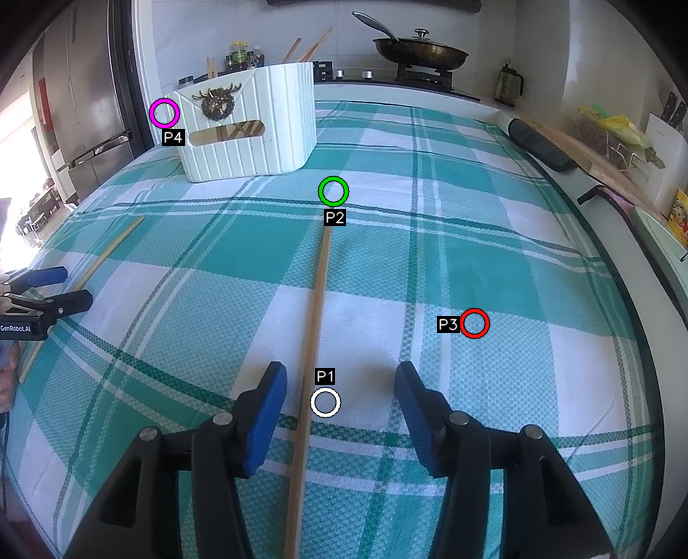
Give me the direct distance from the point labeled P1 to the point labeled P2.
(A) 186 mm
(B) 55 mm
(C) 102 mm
A
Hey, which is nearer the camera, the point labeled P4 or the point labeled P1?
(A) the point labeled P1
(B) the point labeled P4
A
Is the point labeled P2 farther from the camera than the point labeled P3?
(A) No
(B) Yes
B
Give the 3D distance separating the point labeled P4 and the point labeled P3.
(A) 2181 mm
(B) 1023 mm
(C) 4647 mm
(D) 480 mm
B
